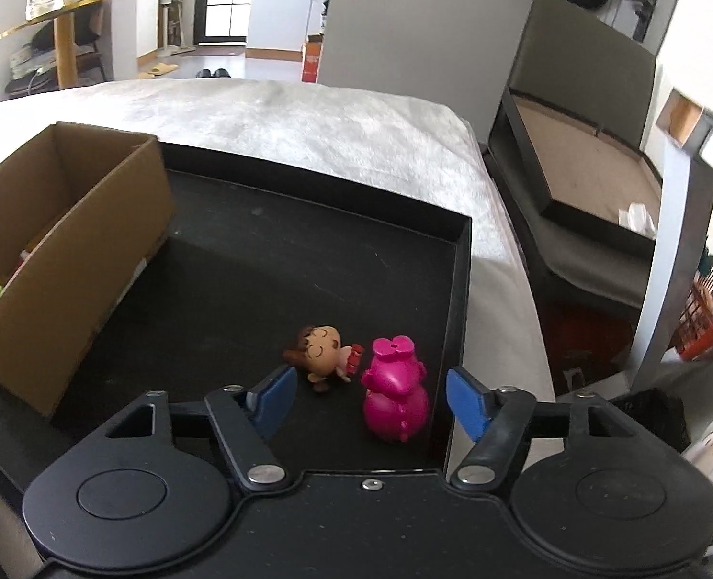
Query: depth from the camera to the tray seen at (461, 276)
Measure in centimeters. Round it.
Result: The tray seen at (461, 276) sits about 24 centimeters away.
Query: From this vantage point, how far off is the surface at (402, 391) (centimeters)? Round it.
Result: I'd say 15 centimeters.
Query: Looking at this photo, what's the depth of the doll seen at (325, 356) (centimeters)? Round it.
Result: Estimated at 18 centimeters.
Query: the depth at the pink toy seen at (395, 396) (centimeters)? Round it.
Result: I'd say 15 centimeters.
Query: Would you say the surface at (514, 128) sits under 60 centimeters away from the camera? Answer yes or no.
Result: yes
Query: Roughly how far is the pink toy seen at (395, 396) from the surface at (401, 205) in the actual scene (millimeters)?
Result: Close to 168 millimeters.
